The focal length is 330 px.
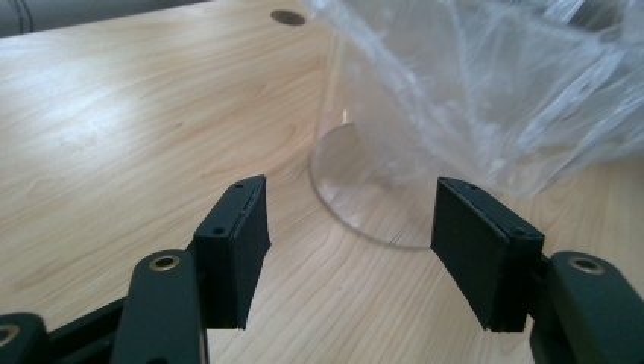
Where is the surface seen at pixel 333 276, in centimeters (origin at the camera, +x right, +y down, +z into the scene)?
(0.7, 6.0, 21.0)

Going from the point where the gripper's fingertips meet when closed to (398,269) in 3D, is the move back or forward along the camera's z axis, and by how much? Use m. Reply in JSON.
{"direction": "forward", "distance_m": 0.110}

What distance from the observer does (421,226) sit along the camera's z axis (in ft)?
0.829

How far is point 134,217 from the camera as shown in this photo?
0.683ft

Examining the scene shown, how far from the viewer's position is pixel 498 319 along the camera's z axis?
7.5 centimetres

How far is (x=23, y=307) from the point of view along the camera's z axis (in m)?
0.164

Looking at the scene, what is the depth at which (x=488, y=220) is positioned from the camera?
3.02 inches

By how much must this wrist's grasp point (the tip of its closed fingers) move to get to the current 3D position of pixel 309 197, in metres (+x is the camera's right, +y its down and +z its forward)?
(-0.019, 0.004, 0.136)

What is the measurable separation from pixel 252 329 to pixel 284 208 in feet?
0.282

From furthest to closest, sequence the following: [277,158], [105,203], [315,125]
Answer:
1. [315,125]
2. [277,158]
3. [105,203]

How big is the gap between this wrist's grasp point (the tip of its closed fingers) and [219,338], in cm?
11.5

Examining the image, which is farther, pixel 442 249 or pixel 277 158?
pixel 277 158

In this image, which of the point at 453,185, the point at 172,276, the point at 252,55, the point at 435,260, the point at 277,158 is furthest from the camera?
the point at 252,55

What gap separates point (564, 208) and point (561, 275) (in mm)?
300

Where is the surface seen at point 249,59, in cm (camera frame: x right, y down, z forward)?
(-7.9, -13.5, 36.3)

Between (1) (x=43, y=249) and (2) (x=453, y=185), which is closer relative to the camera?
(2) (x=453, y=185)

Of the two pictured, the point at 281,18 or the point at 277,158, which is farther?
the point at 281,18

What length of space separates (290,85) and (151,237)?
0.689ft

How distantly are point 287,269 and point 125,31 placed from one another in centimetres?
32.1

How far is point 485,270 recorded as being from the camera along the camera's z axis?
0.077 meters

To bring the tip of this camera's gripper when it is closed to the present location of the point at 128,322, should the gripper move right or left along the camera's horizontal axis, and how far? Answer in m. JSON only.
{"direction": "left", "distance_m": 0.040}

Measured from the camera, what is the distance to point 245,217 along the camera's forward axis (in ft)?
0.259

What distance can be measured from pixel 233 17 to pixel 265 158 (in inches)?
10.15

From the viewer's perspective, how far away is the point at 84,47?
315 mm

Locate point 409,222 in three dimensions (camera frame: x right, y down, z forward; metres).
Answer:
(0.067, 0.031, 0.253)

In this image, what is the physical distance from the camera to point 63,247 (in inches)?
7.34
